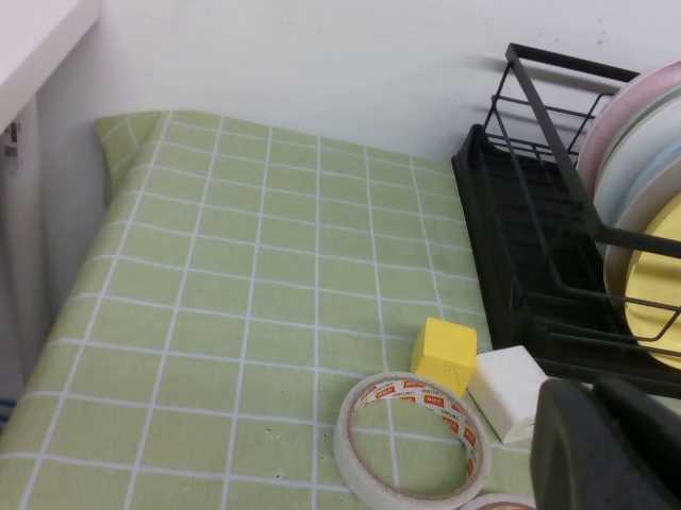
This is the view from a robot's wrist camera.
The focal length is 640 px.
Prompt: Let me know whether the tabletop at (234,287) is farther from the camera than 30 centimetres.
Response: Yes.

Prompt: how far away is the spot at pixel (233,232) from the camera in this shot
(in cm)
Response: 52.0 centimetres.

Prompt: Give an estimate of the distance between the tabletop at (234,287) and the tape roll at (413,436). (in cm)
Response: 16.6 centimetres.

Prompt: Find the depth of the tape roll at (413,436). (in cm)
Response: 40.5 centimetres.

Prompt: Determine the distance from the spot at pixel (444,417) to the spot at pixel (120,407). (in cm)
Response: 20.0 centimetres.

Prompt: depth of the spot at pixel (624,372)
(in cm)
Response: 48.5 centimetres.

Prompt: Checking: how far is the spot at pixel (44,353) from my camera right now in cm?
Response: 38.6 centimetres.

